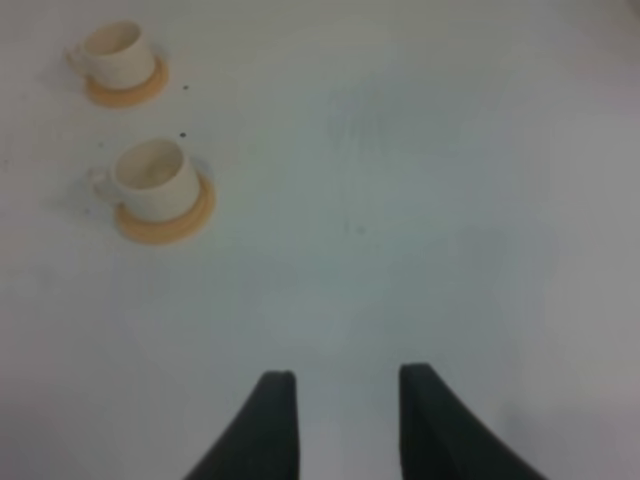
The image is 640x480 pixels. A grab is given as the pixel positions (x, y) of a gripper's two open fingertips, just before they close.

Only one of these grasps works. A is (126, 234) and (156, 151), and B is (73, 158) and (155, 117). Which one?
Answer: A

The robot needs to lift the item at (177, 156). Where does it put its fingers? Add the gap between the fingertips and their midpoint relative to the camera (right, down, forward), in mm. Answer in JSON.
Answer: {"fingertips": [[112, 213], [198, 166]], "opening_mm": 76, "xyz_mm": [-126, -43, 474]}

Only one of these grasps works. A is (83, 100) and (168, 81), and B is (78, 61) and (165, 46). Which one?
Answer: B

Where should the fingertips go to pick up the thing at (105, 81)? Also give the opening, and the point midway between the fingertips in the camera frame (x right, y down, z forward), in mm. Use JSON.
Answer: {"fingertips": [[73, 69], [166, 53]], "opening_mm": 87, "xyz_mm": [-185, -171, 569]}

